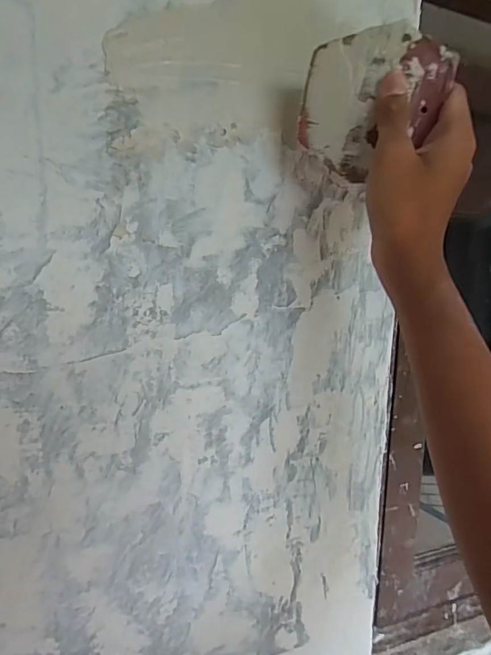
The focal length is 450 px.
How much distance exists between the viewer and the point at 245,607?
0.415 m

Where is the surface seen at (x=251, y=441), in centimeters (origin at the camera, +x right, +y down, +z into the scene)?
(0.5, 10.1, 39.5)

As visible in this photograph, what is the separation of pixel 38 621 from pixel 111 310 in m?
0.246

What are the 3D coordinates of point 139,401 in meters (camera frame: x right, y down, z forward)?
(-0.083, 0.058, 0.349)

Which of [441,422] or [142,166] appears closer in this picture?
[441,422]

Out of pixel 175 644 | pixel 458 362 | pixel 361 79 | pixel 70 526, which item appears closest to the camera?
pixel 458 362

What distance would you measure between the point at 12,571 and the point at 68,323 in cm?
19.0

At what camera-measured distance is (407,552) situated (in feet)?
1.736

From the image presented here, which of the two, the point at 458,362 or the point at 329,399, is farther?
the point at 329,399

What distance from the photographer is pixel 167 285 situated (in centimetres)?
34.4

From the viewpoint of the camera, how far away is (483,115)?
1.628 feet

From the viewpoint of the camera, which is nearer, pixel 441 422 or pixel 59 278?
pixel 441 422

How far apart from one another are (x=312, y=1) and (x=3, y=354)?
36.0 centimetres

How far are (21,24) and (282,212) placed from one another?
21.8 cm

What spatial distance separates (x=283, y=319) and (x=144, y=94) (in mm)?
204

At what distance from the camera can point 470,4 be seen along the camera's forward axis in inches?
18.87

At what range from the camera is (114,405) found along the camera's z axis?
13.45 inches

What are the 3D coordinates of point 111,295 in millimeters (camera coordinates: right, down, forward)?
(-99, -24, 328)

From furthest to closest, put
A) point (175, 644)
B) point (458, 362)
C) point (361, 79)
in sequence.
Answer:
point (175, 644) > point (361, 79) > point (458, 362)

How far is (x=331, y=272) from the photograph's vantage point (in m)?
0.403

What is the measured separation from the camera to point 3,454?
1.039 ft

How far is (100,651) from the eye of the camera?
0.366m

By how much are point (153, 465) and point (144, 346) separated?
0.324 ft
